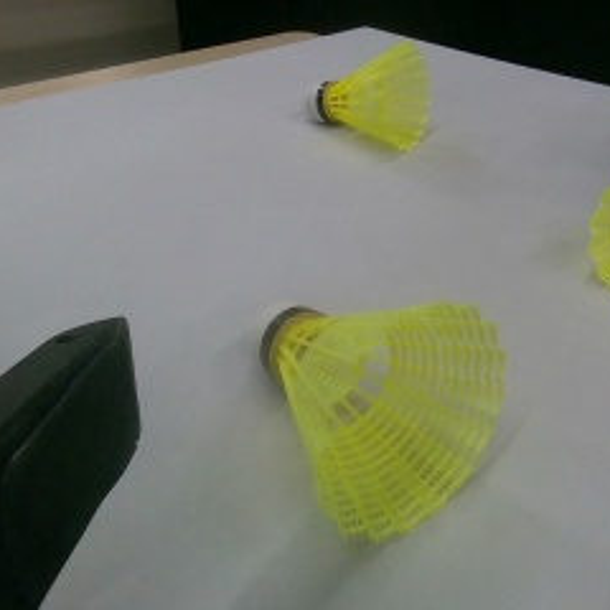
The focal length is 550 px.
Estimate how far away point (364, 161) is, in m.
0.342
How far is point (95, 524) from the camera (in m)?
0.148
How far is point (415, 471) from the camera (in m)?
0.165
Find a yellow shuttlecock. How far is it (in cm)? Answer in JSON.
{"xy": [390, 374], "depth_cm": 18.0}
